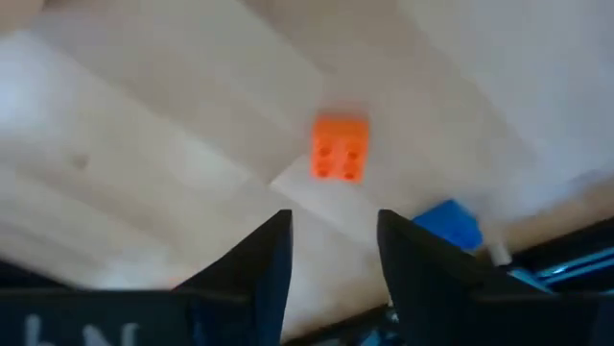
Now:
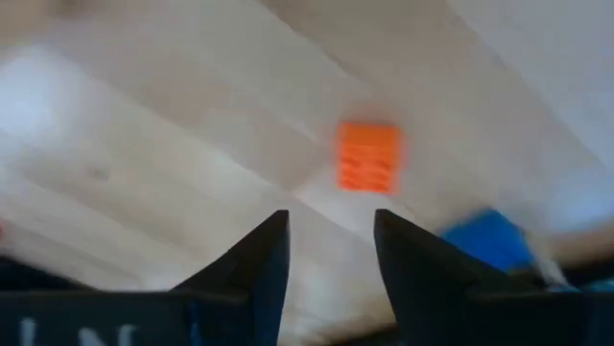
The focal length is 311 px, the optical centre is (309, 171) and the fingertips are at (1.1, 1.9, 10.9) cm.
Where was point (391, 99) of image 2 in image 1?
[359, 96]
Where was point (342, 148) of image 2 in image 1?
[316, 140]
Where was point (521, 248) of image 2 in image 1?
[476, 233]
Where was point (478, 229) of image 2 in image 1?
[439, 216]
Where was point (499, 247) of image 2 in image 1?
[455, 231]
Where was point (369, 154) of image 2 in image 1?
[341, 145]
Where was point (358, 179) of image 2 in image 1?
[330, 169]
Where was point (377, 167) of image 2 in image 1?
[348, 158]
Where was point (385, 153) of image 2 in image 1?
[355, 145]
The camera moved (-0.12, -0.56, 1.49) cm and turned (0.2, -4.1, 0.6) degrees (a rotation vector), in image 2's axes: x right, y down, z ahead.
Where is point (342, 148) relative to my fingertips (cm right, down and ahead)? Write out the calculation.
Same point in image 1: (316, 140)
Lens distortion: small
Corrected for the turn = (316, 140) rotated by (-0.2, 4.1, -0.6) degrees = (338, 141)
Parallax in y = 141 - 148 = -7 px, too small to triangulate
Estimated depth: about 16.0 cm
Right of the camera = (x - centre x) * depth / focal length = (342 - 309) * 16.0 / 311 = 1.7 cm
Down from the camera = (y - centre y) * depth / focal length = (148 - 171) * 16.0 / 311 = -1.2 cm
Offset = (right, down, depth) - fingertips = (1.7, -1.2, 16.0) - (1.1, 1.9, 10.9) = (0.6, -3.1, 5.1) cm
Is that point where the fingertips would close? no
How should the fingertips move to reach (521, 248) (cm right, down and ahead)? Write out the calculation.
Same point in image 1: (476, 233)
Lens distortion: small, but the point shifts too little to triangulate reliably
Estimated depth: about 18.9 cm
Right of the camera: about 13.1 cm
Down from the camera: about 4.7 cm
Offset = (right, down, depth) - fingertips = (13.1, 4.7, 18.9) - (1.1, 1.9, 10.9) = (12.0, 2.8, 8.0) cm
Is that point where the fingertips would close? no
